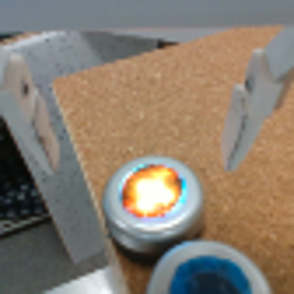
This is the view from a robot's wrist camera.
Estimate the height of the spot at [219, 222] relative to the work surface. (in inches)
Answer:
0.0
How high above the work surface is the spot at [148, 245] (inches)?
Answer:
1.1
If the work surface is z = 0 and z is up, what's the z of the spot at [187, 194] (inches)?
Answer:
1.5
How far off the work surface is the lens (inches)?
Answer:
9.2
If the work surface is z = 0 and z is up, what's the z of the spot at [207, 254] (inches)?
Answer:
1.5
